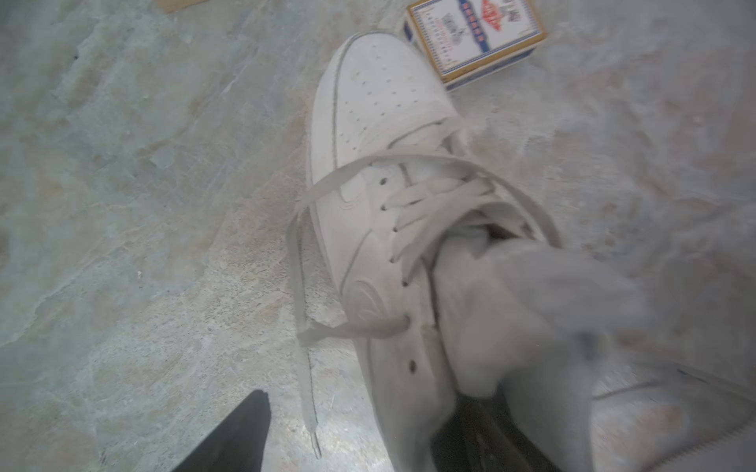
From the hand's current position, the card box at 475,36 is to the right.
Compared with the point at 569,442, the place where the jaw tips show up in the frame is higher.
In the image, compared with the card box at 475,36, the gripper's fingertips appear lower.
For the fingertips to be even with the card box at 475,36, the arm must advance 162 mm.
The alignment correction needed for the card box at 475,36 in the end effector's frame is 75 mm to the right and 128 mm up.
